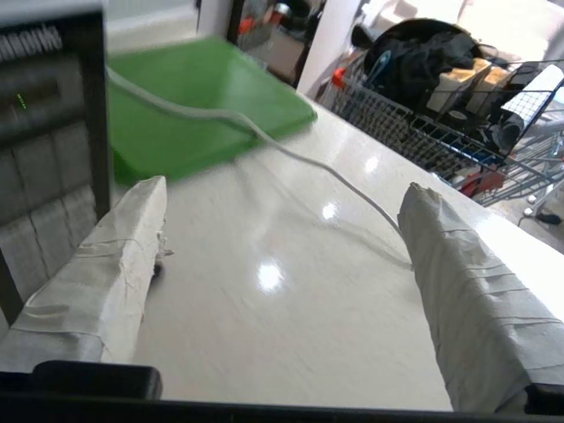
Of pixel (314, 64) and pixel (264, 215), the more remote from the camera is pixel (314, 64).
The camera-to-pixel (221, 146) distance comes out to 530 millimetres.
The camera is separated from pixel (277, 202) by 524 millimetres.
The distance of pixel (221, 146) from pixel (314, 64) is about 1254 millimetres.
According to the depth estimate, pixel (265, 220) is 495 millimetres from the camera.
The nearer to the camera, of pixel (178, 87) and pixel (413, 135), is pixel (178, 87).
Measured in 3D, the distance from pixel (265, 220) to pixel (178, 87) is 280 millimetres.
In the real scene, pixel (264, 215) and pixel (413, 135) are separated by 777 millimetres, point to point.
